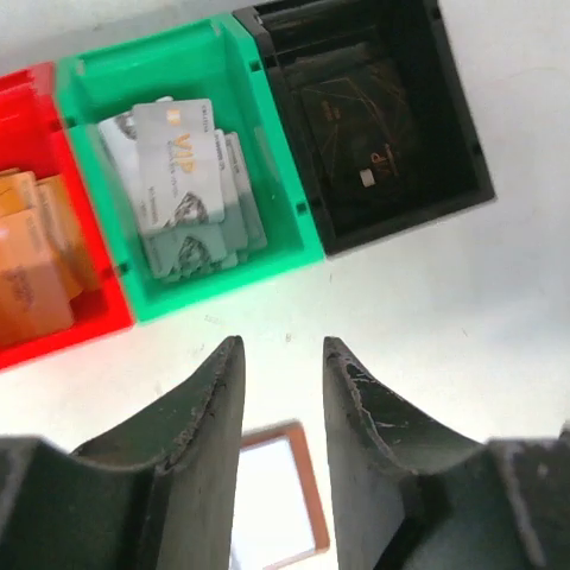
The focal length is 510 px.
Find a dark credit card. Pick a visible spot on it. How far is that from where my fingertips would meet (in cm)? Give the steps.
Where the fingertips would meet: pixel (282, 348), depth ≈ 14.9 cm
Dark credit card: pixel (360, 112), depth ≈ 36.9 cm
Forward = object depth - fingertip depth = 36.9 - 14.9 = 22.0 cm
Right of the fingertips ≈ 5.4 cm
Down from the fingertips ≈ -14.5 cm
Total distance = sqrt(forward^2 + right^2 + down^2) = sqrt(22.0^2 + 5.4^2 + (-14.5)^2) = 26.9 cm
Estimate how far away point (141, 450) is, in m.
0.07
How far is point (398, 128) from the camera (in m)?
0.37
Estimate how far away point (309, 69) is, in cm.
36.7
